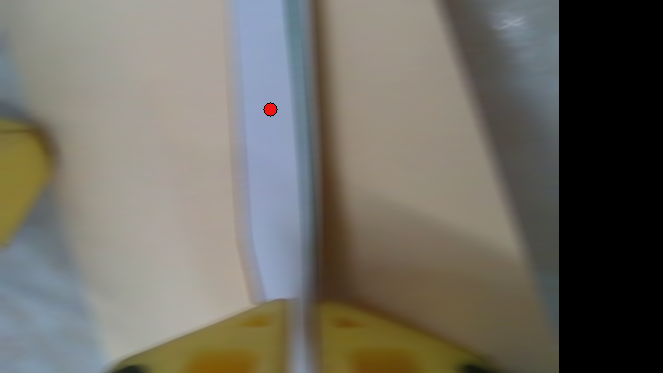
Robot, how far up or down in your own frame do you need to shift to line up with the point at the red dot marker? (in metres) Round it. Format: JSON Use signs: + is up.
{"up_m": 0.04}
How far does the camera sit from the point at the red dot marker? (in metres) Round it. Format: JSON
{"estimate_m": 0.09}
